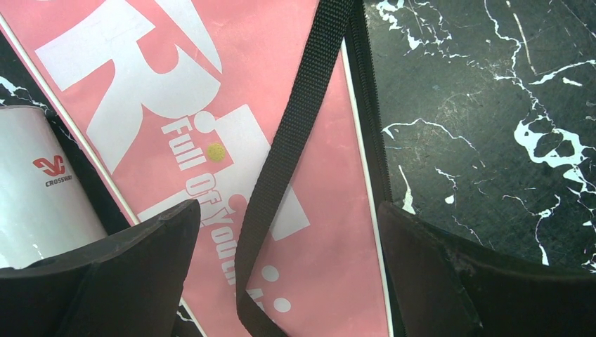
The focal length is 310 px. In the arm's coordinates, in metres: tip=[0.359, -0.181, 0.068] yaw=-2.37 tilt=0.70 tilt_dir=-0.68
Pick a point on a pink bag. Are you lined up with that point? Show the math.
Pink bag: at (164, 74)
Where the gripper would land if lowered vertically: (294, 190)
Error right in the picture ≈ -0.075 m
Error up in the picture ≈ 0.068 m
Picture right, in the arm's axes = (cos(yaw), sin(yaw)) = (cos(-2.37), sin(-2.37)) = (-0.717, -0.697)
Picture up, in the arm's axes = (-sin(yaw), cos(yaw)) = (0.697, -0.717)
Move = error right × picture right + error up × picture up = -0.075 × (-0.717, -0.697) + 0.068 × (0.697, -0.717) = (0.101, 0.004) m
Target = tip + move = (0.359, -0.181) + (0.101, 0.004) = (0.460, -0.177) m
Distance to move = √(0.101² + 0.004²) = 0.101 m
Lined up (within 0.02 m)? 0.101 ≥ 0.02, so no
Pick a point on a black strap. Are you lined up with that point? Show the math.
Black strap: at (325, 36)
Where the gripper would land if lowered vertically: (294, 190)
Error right in the picture ≈ 0.016 m
Error up in the picture ≈ 0.086 m
Picture right, in the arm's axes = (cos(yaw), sin(yaw)) = (cos(-2.37), sin(-2.37)) = (-0.717, -0.697)
Picture up, in the arm's axes = (-sin(yaw), cos(yaw)) = (0.697, -0.717)
Move = error right × picture right + error up × picture up = 0.016 × (-0.717, -0.697) + 0.086 × (0.697, -0.717) = (0.048, -0.073) m
Target = tip + move = (0.359, -0.181) + (0.048, -0.073) = (0.407, -0.254) m
Distance to move = √(0.048² + (-0.073)²) = 0.087 m
Lined up (within 0.02 m)? 0.087 ≥ 0.02, so no
